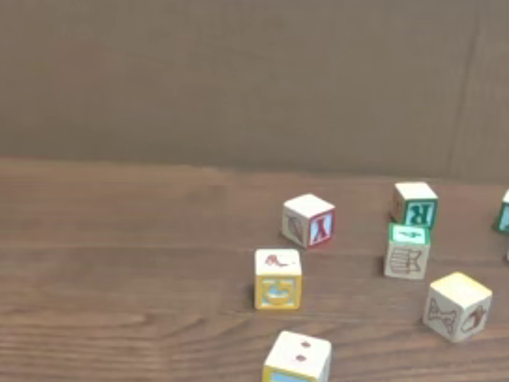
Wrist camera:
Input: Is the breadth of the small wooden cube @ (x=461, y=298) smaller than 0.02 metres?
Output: No.
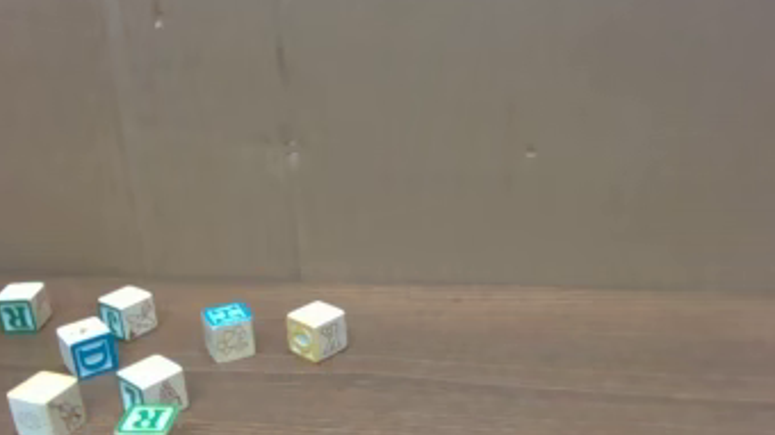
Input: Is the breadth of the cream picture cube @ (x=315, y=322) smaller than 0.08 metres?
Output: Yes.
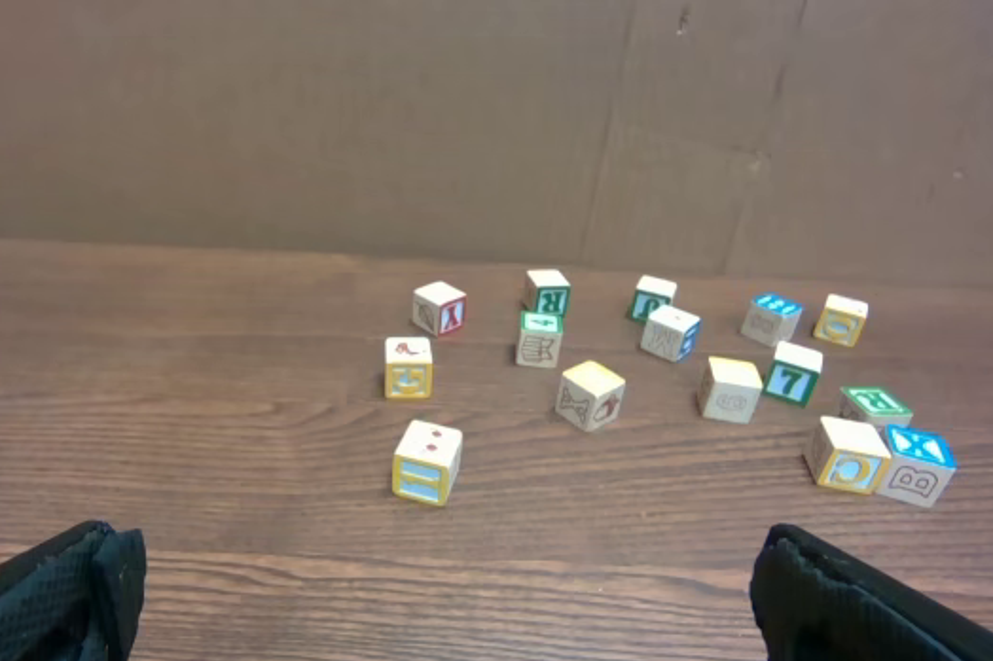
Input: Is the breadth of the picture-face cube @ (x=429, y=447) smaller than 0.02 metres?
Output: No.
